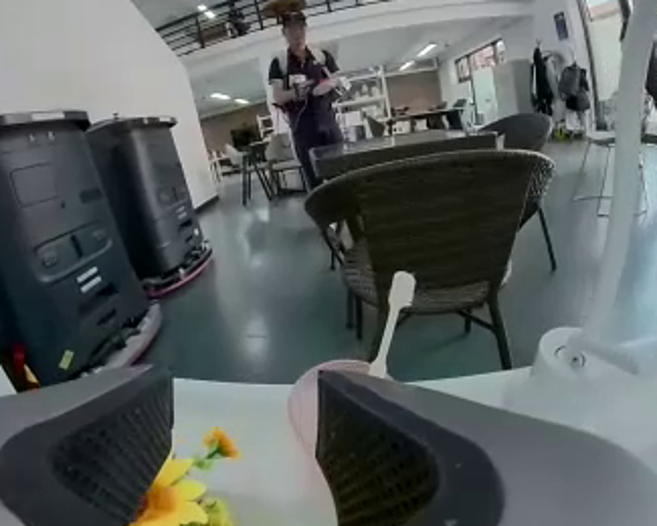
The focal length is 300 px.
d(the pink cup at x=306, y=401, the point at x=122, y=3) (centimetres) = 381
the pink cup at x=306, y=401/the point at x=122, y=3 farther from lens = point at x=122, y=3
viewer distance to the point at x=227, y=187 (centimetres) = 483
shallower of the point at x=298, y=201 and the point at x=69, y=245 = point at x=69, y=245
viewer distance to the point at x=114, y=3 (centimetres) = 180
